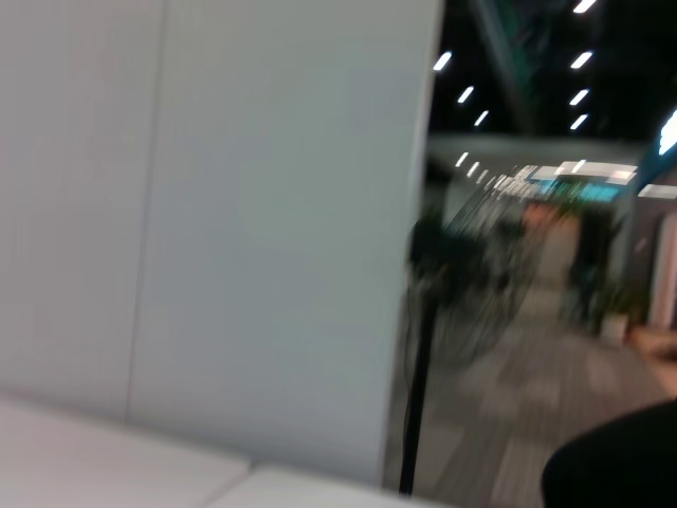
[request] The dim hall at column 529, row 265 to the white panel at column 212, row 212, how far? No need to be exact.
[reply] 5.6 m
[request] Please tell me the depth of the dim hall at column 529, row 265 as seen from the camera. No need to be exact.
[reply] 6.1 m
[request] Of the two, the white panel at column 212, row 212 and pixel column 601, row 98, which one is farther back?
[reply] pixel column 601, row 98
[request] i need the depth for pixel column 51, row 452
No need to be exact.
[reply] 0.8 m
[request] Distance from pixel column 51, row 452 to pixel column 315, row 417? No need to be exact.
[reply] 0.3 m
